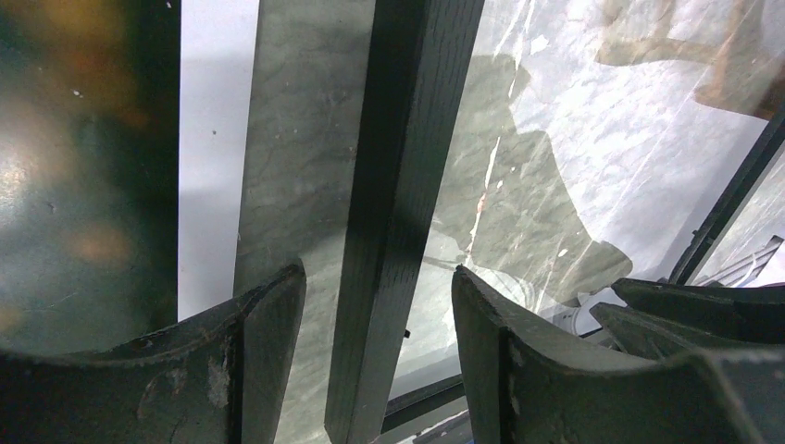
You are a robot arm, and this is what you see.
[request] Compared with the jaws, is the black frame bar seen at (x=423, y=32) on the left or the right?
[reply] right
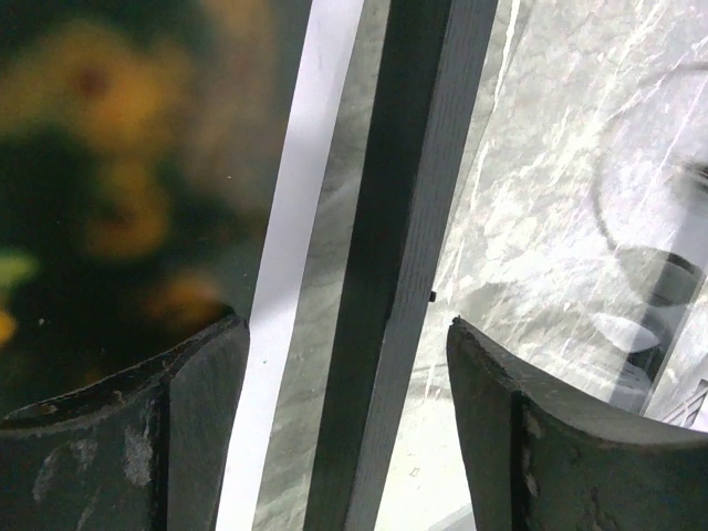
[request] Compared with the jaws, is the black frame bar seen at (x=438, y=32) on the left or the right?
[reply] right
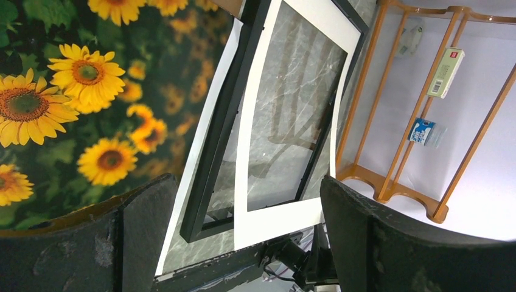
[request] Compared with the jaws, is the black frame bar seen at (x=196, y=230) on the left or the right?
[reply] left
